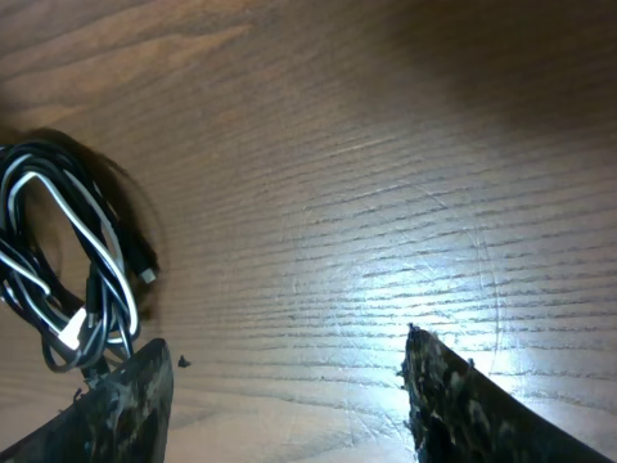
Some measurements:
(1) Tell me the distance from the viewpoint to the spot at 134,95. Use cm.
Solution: 19.0 cm or so.
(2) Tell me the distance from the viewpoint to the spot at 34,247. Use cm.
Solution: 24.8 cm or so.
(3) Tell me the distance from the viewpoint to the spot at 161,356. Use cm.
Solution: 8.4 cm or so.
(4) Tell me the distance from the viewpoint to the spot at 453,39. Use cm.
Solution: 14.0 cm or so.
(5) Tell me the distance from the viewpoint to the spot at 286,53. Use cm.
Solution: 16.0 cm or so.
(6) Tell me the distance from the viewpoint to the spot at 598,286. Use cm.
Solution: 14.7 cm or so.
